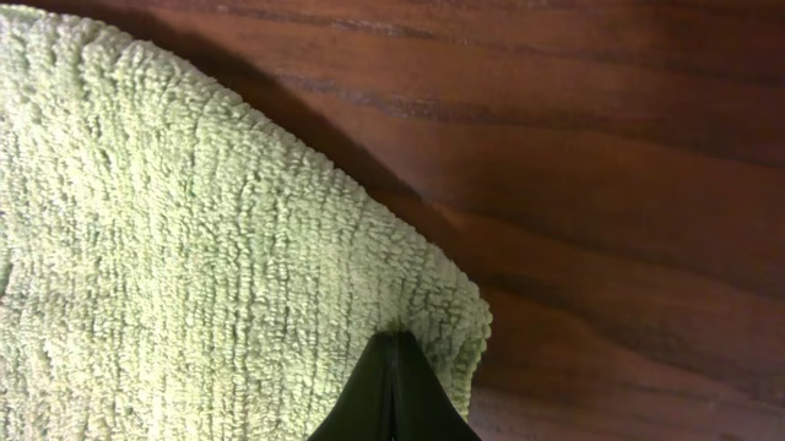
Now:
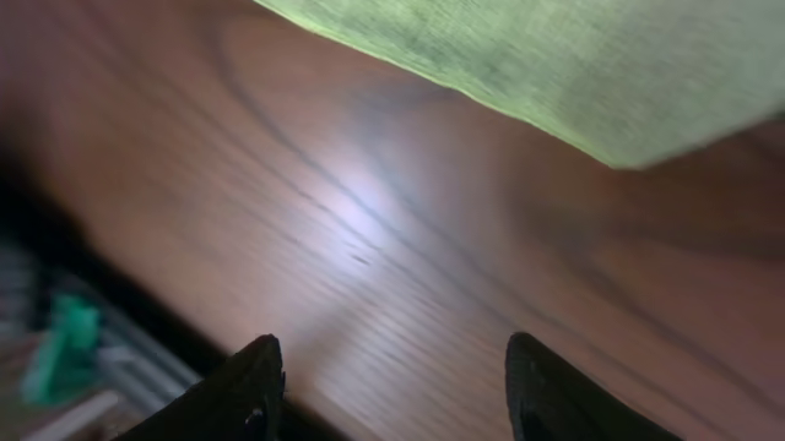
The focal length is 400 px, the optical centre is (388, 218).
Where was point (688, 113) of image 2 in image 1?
out of view
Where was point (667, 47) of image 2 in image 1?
out of view
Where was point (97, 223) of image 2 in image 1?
out of view
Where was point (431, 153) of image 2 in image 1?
out of view
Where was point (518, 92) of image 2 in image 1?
out of view
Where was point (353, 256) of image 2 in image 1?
out of view
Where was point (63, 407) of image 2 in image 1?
out of view
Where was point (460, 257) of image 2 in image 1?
out of view
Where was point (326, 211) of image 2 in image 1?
out of view
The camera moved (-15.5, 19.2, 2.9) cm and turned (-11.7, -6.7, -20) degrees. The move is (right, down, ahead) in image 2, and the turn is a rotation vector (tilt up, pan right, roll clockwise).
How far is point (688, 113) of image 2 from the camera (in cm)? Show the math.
Same point in image 1: out of view, so can't triangulate
Estimated depth ≈ 13.0 cm
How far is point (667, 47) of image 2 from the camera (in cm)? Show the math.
Same point in image 1: out of view, so can't triangulate
Estimated depth ≈ 12.8 cm
